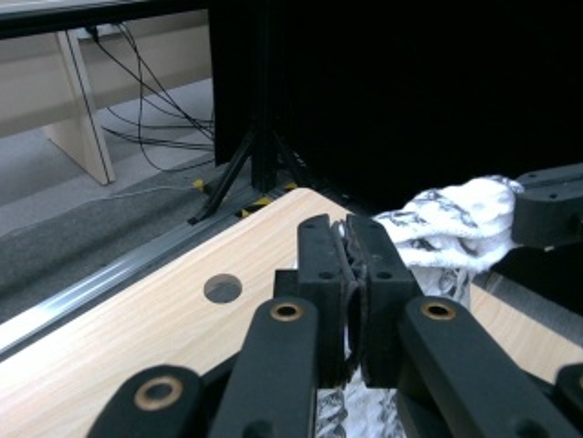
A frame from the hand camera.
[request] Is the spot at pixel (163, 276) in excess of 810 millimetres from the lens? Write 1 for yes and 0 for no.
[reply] 0
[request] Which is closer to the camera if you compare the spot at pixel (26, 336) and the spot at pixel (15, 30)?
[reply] the spot at pixel (15, 30)
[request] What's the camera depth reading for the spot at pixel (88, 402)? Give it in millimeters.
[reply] around 400 millimetres
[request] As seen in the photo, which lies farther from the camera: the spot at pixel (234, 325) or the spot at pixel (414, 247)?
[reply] the spot at pixel (234, 325)
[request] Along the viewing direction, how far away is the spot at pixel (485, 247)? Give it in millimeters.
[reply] around 153 millimetres
